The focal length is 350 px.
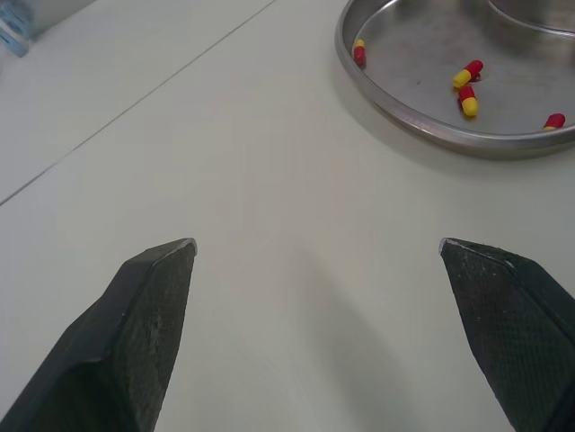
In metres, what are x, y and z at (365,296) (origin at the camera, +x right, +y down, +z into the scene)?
(0.035, 0.039, 0.169)

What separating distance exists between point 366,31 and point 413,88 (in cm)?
6.8

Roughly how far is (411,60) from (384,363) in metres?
0.19

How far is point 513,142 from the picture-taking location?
0.517ft

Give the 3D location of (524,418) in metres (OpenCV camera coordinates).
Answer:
(0.044, 0.039, 0.067)

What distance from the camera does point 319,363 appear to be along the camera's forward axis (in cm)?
16.2

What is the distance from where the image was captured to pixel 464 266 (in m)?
0.09

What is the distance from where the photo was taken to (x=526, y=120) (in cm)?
18.7

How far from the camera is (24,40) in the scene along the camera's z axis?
44.2cm

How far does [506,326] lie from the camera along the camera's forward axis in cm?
7.2

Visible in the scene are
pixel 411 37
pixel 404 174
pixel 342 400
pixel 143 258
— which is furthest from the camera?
pixel 411 37

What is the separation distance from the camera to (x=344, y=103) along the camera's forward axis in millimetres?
232

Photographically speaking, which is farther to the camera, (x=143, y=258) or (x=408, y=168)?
(x=408, y=168)

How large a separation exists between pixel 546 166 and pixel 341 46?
0.443 ft

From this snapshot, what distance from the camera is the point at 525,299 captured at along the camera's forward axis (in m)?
0.07

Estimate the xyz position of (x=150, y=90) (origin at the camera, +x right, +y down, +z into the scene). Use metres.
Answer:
(-0.132, -0.115, 0.324)

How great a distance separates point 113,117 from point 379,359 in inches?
12.01

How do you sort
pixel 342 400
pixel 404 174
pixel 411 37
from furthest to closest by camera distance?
pixel 411 37, pixel 404 174, pixel 342 400

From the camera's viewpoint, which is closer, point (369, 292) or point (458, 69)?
point (369, 292)

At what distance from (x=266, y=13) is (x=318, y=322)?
0.28 m

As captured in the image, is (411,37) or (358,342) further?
(411,37)

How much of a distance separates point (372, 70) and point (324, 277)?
0.475 ft

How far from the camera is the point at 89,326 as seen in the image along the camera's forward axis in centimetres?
5.8
